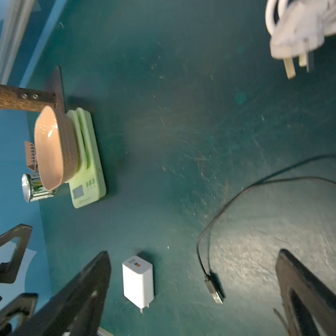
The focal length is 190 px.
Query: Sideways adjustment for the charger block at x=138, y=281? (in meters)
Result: 0.079 meters left or so.
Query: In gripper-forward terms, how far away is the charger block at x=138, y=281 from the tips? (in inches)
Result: 4.7 inches.
